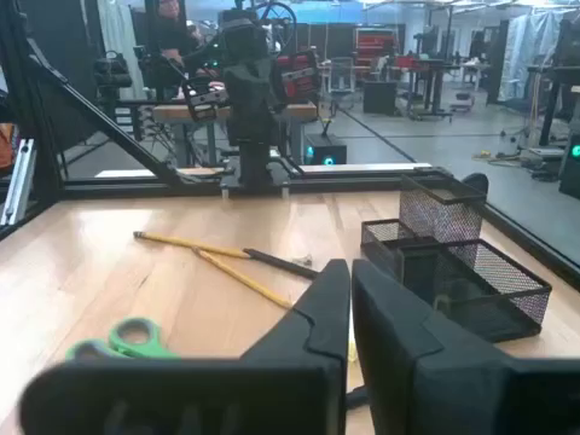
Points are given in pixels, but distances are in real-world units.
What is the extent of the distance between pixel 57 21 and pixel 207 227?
2.112 meters

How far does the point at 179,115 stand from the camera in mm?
1850

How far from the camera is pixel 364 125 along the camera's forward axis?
4.838m

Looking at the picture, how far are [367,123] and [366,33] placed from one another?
1.043 m

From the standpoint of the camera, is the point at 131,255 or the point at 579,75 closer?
the point at 131,255

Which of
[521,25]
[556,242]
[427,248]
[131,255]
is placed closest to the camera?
[427,248]

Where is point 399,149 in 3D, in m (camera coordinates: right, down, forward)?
(1.170, -0.729, 4.121)

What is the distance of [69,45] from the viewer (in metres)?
2.106

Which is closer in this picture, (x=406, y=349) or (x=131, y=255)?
(x=406, y=349)

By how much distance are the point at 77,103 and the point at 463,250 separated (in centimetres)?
63.0

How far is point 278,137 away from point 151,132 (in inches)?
63.26

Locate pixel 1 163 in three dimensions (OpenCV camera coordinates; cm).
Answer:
(-237.3, -44.4, 336.4)

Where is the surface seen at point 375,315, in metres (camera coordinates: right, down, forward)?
(0.018, 0.021, 0.083)

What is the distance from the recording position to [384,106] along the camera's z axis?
4.887 meters

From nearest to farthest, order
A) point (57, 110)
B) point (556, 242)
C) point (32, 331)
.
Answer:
point (32, 331) < point (57, 110) < point (556, 242)

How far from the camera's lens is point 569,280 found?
16.53 inches

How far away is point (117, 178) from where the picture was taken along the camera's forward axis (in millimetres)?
761

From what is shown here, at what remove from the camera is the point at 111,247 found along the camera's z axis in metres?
0.541

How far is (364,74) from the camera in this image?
179.18 inches

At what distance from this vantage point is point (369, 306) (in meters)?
0.088

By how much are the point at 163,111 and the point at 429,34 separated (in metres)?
3.716

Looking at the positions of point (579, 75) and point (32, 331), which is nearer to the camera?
point (32, 331)
